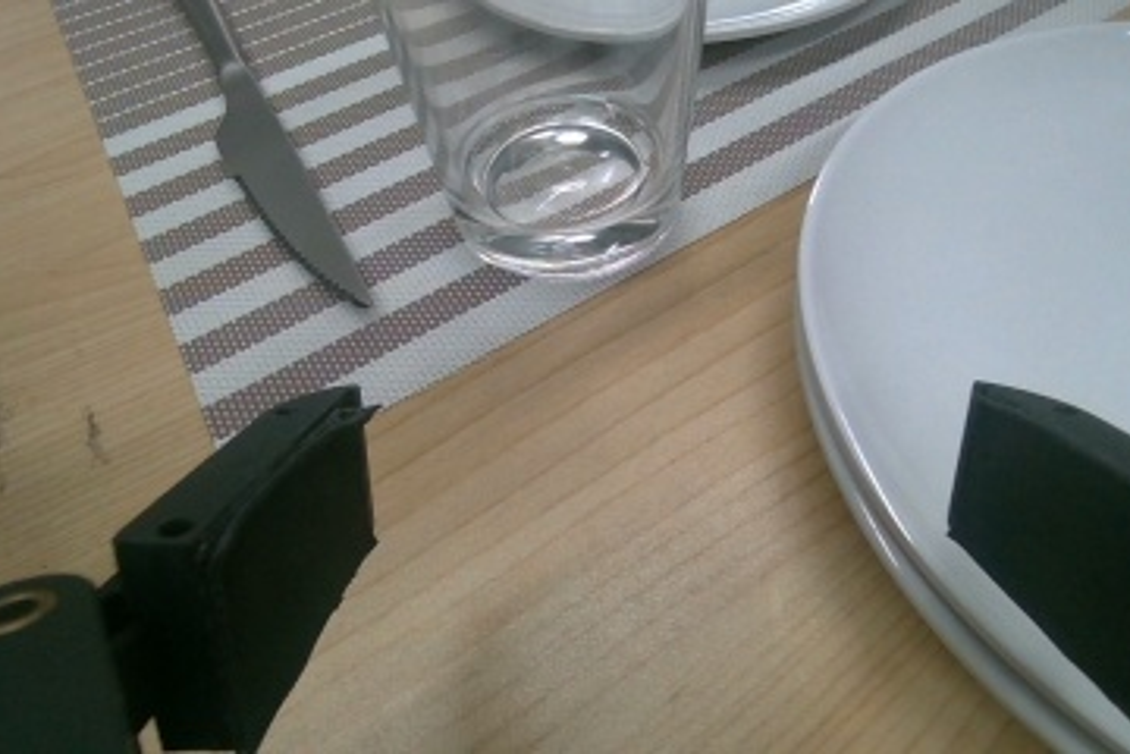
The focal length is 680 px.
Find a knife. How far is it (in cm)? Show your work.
Pixel: (262, 161)
Opposite edges: (231, 175), (289, 144)
Apparent size = sqrt((289 - 231)^2 + (175 - 144)^2) = 66 px
Real size: about 1.9 cm
Distance from the camera = focal length * real size / apparent size = 680 * 1.9 / 66 = 19.6 cm
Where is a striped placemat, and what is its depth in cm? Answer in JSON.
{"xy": [274, 340], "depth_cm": 17.2}
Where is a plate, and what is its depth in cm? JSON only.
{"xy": [1027, 249], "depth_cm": 16.8}
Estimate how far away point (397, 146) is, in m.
0.211
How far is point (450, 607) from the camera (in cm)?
13.4
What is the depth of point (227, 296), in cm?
18.2
